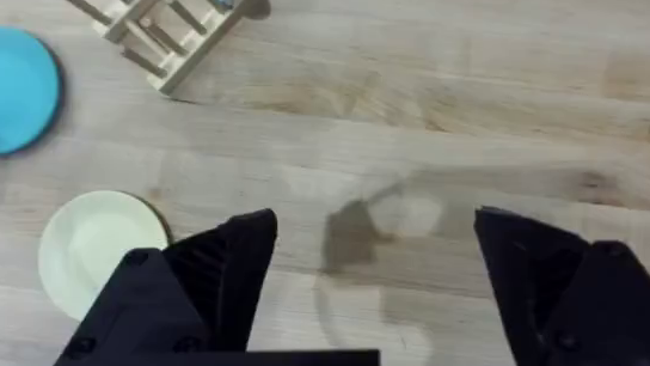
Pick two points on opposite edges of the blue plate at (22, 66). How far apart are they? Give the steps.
True span ~ 10.3 cm
Opposite edges: (23, 31), (23, 146)
Span in the image = 146 - 31 = 115 px
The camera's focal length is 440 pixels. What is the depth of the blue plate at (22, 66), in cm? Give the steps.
Depth = focal length * true span / span in the image = 440 * 10.3 / 115 = 39.4 cm
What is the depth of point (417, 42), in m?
0.38
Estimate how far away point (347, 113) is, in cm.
38.0
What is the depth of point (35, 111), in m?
0.39
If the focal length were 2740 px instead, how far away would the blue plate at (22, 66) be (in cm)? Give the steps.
Depth = focal length * true span / span in the image = 2740 * 10.3 / 115 = 245.4 cm
